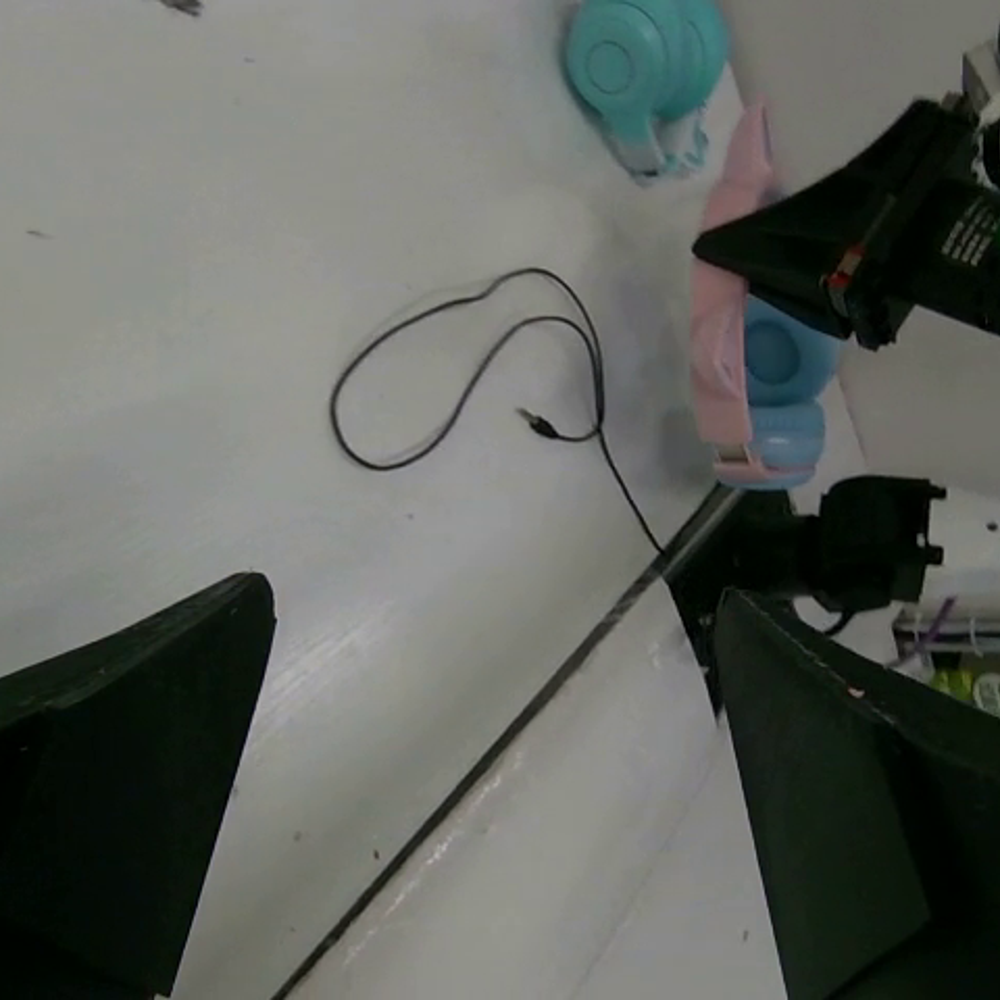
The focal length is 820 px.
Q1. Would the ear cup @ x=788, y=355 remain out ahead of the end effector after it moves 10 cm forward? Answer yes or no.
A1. yes

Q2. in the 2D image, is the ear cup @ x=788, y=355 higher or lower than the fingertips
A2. higher

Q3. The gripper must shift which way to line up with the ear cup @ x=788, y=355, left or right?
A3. right

